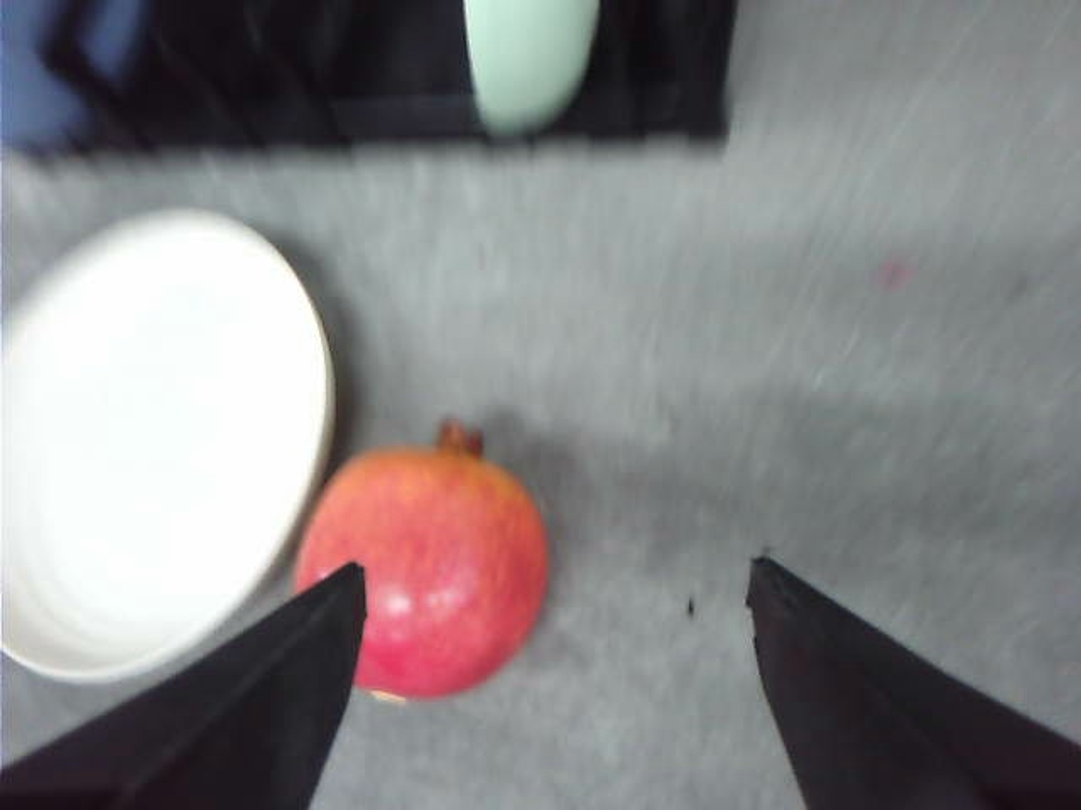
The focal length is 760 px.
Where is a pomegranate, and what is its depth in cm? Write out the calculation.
Position in the image: (441, 527)
Endpoints: (360, 456), (492, 670)
Size in the image = sqrt((492 - 360)**2 + (670 - 456)**2) = 251 px
Actual size ~ 7.4 cm
Distance = focal length * actual size / size in the image = 760 * 7.4 / 251 = 22.4 cm
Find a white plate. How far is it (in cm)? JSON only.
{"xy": [171, 383], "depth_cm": 35.0}
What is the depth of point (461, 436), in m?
0.25
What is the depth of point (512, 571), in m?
0.22
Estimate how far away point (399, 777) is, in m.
0.27
